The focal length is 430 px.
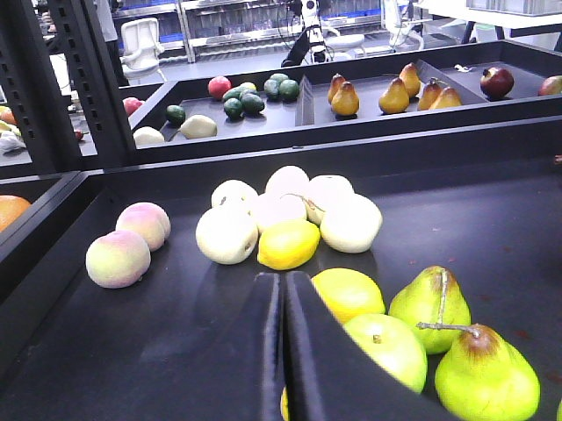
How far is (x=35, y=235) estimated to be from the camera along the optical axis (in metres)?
0.64

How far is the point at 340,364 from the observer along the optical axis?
0.07 meters

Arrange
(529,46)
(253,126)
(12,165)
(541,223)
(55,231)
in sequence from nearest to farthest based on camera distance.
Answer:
(541,223)
(55,231)
(12,165)
(253,126)
(529,46)

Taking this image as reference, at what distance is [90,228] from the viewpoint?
74.0 centimetres

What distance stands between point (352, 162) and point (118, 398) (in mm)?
544

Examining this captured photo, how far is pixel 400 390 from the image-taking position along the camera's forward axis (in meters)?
0.07

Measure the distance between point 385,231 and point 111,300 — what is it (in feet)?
1.29

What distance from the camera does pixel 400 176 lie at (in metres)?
0.80

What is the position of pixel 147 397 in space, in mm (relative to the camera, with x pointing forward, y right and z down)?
(427, -128, 195)

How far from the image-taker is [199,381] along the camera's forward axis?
68 millimetres

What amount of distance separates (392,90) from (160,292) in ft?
2.65

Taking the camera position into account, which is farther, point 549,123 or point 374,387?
point 549,123

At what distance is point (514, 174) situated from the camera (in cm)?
75.6

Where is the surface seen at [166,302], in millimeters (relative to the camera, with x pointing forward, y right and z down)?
(560, -144, 134)

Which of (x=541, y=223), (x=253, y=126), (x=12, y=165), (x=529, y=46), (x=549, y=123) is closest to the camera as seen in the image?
(x=541, y=223)

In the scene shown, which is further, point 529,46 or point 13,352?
point 529,46

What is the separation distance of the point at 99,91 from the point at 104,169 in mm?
145

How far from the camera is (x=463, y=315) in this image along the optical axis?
0.41 meters

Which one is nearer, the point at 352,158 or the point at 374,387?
the point at 374,387

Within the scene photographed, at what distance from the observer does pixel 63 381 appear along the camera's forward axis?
46.4 centimetres

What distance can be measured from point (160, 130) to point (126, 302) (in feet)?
2.56

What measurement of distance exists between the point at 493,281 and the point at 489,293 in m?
0.02

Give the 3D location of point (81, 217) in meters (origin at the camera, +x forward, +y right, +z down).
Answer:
(0.727, -0.328, 0.032)
